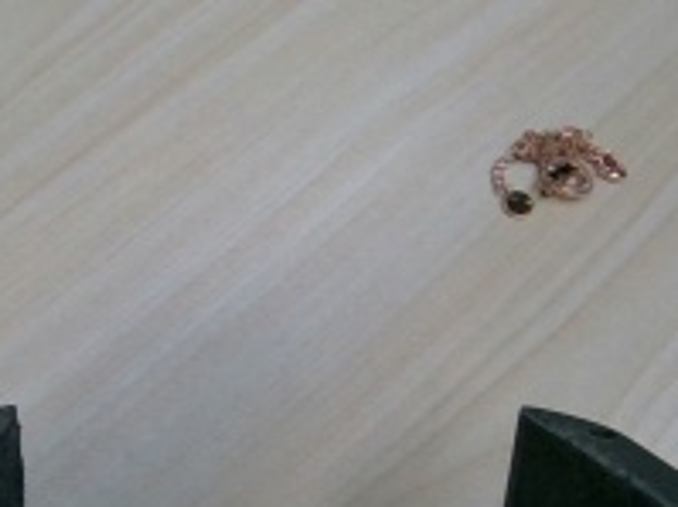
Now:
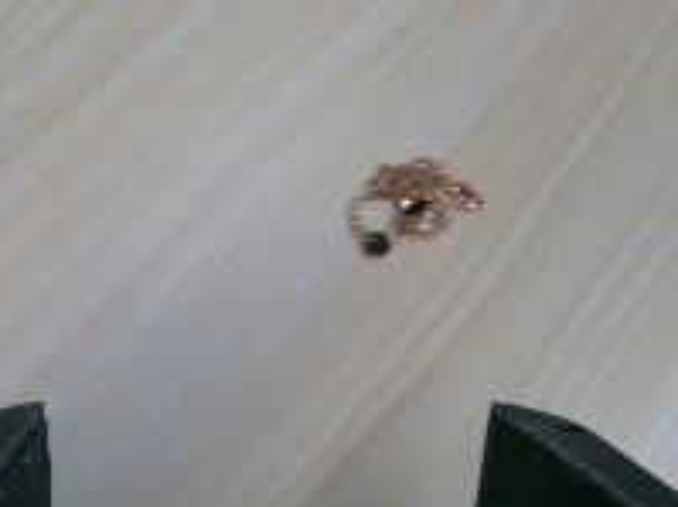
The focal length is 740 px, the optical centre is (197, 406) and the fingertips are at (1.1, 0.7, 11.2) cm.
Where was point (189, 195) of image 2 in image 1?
[336, 142]
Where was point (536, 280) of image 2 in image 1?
[676, 252]
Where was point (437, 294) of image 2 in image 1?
[576, 255]
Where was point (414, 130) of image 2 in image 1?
[561, 102]
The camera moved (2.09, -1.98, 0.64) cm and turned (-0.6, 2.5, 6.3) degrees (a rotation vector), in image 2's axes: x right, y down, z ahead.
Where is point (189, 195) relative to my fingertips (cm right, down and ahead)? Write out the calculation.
Match in image 1: (336, 142)
Lens distortion: small
With the camera's turn undone = (336, 142) rotated by (0.6, -2.5, -6.3) degrees = (273, 123)
Shift in x = 273 - 189 = 84 px
Pixels from centre = 273 - 197 = 76 px
Depth = (focal length × move right - pixels from centre × move ahead) / shift = (740 × 2.09 - 76 × 0.64) / 84 = (1546.6 - 48.64) / 84 = 1497.96 / 84 = 17.8 cm
Right of the camera = (x - centre x) × depth / focal length = (189 - 197) × 17.8 / 740 = -0.2 cm
Down from the camera = (y - centre y) × depth / focal length = (195 - 406) × 17.8 / 740 = -5.1 cm
From the fingertips = (right, down, depth) - fingertips = (-0.2, -5.1, 17.8) - (1.1, 0.7, 11.2) = (-1.3, -5.8, 6.6) cm
Would the fingertips close on that exact spot? no
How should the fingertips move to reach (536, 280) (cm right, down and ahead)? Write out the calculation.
Match in image 1: (676, 252)
Lens distortion: small
With the camera's turn undone = (676, 252) rotated by (0.6, -2.5, -6.3) degrees = (613, 199)
Shift in y = 199 - 280 = -81 px
Pixels from centre = 199 - 406 = -207 px
Depth = (focal length × move down - pixels from centre × move ahead) / shift = (740 × (-1.98) - (-207) × 0.64) / (-81) = (-1465.2 - (-132.48)) / (-81) = -1332.72 / (-81) = 16.5 cm
Right of the camera = (x - centre x) × depth / focal length = (536 - 197) × 16.5 / 740 = 7.6 cm
Down from the camera = (y - centre y) × depth / focal length = (280 - 406) × 16.5 / 740 = -2.8 cm
From the fingertips = (right, down, depth) - fingertips = (7.6, -2.8, 16.5) - (1.1, 0.7, 11.2) = (6.5, -3.5, 5.3) cm
Would the fingertips close on that exact spot? no
